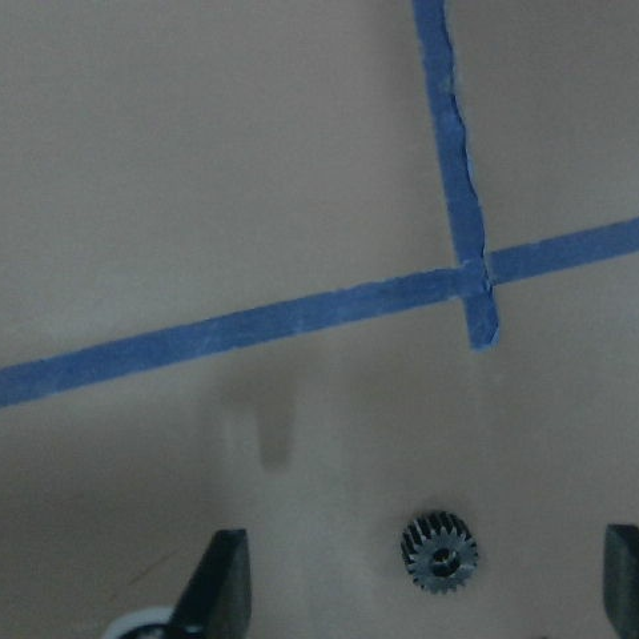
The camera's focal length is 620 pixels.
**Question:** Robot self-check: advance 10mm in gripper direction; still short of the bearing gear at pixel (438, 545)?
A: No B: Yes
**Answer:** B

**Question:** If the end effector should aim straight at the bearing gear at pixel (438, 545), what in-plane move is needed? Roughly is fine.
**Answer:** Right 6mm, down 11mm.

